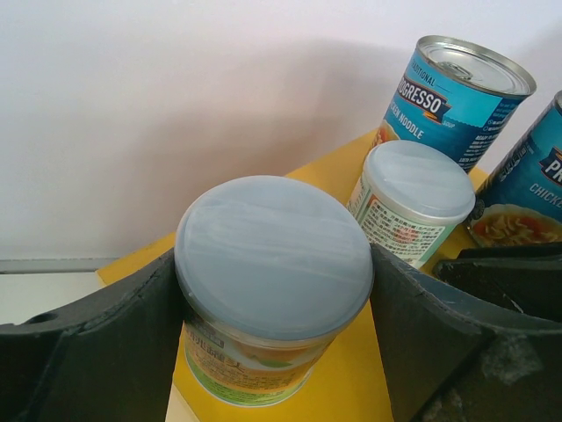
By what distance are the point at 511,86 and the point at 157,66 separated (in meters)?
0.329

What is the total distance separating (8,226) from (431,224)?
58.0 cm

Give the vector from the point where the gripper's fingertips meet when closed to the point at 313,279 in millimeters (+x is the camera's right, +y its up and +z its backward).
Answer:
(13, -5, 29)

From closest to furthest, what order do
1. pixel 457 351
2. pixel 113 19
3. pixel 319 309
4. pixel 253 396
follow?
pixel 457 351, pixel 319 309, pixel 253 396, pixel 113 19

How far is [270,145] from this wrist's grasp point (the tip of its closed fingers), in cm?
33.9

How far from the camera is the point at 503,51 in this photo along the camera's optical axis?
1.391ft

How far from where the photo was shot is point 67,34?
0.330m

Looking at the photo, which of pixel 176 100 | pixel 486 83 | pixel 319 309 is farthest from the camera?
pixel 176 100

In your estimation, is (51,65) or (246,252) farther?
(51,65)

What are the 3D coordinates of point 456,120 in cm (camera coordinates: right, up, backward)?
(11.6, 6.1, -22.8)

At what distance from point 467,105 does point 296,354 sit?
0.632ft

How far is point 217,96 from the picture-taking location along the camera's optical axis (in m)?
0.403

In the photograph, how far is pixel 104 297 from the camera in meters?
0.090

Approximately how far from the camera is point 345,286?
12.2 cm

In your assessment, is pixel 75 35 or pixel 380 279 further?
pixel 75 35

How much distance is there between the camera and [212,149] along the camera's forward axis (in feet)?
1.503

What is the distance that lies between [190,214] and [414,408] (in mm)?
95

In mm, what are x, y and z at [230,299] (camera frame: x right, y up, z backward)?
(-17, -28, -109)

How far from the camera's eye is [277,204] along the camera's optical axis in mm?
139

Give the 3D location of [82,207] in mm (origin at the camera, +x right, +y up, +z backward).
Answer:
(-294, 7, -495)

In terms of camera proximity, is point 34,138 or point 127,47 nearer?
point 127,47

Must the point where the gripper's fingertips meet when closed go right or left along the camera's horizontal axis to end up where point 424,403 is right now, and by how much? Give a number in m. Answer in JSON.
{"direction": "right", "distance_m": 0.039}

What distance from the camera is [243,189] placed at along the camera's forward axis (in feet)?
0.462

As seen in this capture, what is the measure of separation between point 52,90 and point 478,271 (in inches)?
17.18

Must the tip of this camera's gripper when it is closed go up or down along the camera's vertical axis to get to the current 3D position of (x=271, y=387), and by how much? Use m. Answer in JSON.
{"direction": "down", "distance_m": 0.057}

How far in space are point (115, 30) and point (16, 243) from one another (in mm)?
393

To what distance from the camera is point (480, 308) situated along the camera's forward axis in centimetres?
8.0
